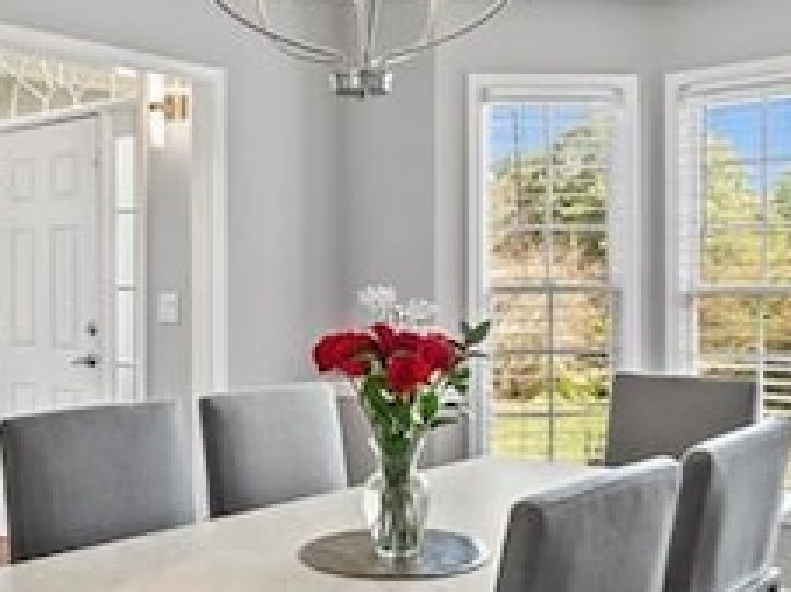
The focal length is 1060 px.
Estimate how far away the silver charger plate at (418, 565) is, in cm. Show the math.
Edges: (297, 554), (484, 554)
Actual span ≈ 37.2 cm
Span in the image = 484 - 297 = 187 px
Distance from the camera = focal length · actual span / span in the image = 1060 · 37.2 / 187 = 210.9 cm
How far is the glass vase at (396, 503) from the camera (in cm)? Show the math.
Edges: (398, 439), (397, 570)
Actual span ≈ 25.9 cm
Span in the image = √((398 - 397)² + (570 - 439)²) = 131 px
Distance from the camera = focal length · actual span / span in the image = 1060 · 25.9 / 131 = 209.6 cm
